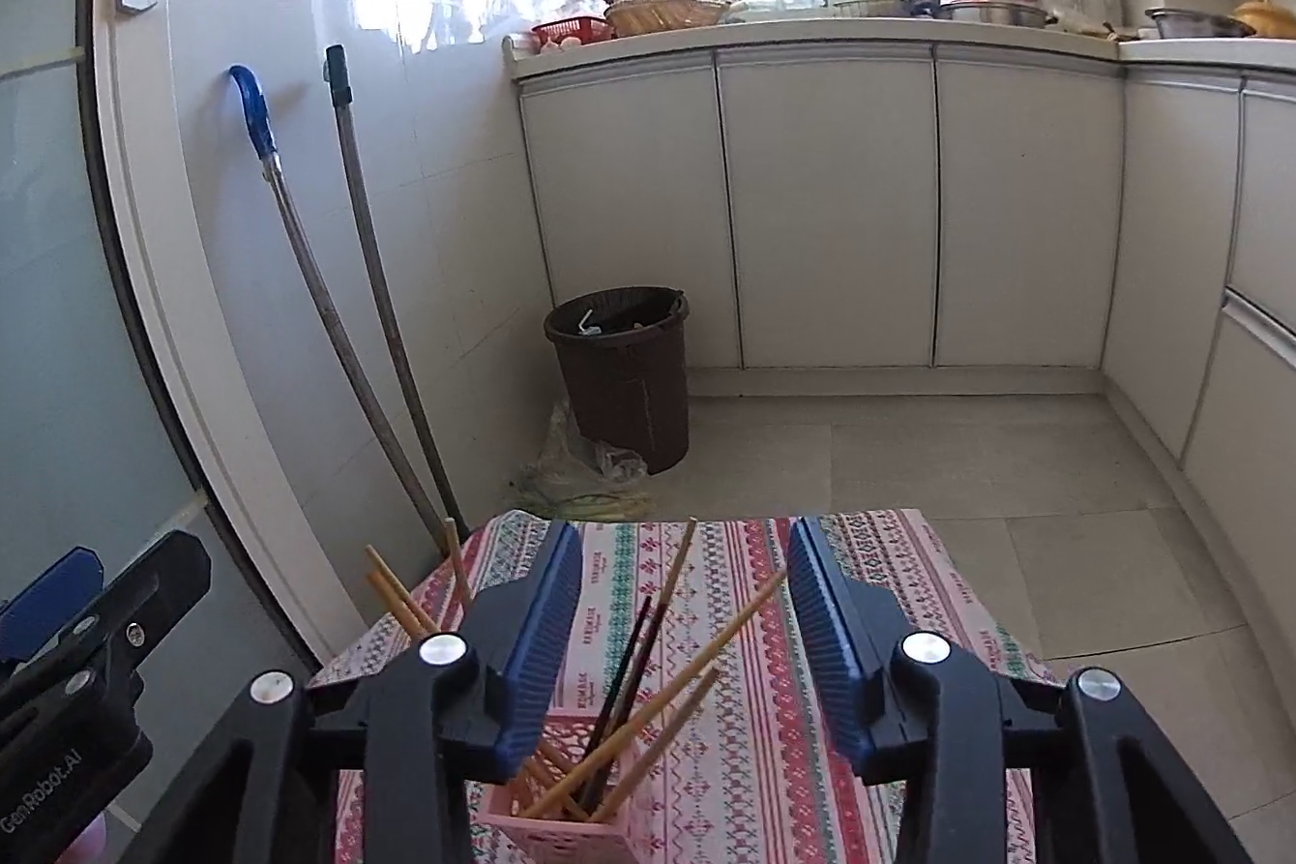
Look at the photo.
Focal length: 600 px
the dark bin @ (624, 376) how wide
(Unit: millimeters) approx. 211 mm
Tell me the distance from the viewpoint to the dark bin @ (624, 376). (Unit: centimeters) approx. 97.0 cm
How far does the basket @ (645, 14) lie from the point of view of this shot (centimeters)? approx. 100.6 cm
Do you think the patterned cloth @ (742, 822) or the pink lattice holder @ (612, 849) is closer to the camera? the pink lattice holder
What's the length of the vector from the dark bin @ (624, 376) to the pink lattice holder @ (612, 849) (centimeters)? approx. 77.8 cm
